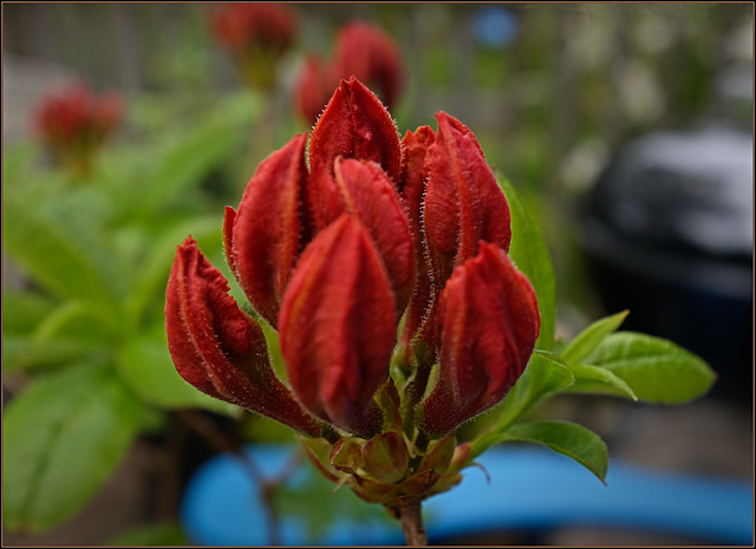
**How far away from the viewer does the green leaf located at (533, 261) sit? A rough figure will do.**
0.19 meters

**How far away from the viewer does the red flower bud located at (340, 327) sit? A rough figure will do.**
0.14 meters

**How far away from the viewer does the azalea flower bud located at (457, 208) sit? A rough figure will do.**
0.16 meters

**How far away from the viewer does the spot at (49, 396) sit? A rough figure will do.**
0.25 meters

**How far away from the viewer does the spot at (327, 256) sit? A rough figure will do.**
0.14 meters

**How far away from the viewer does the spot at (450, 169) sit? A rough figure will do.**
0.16 meters

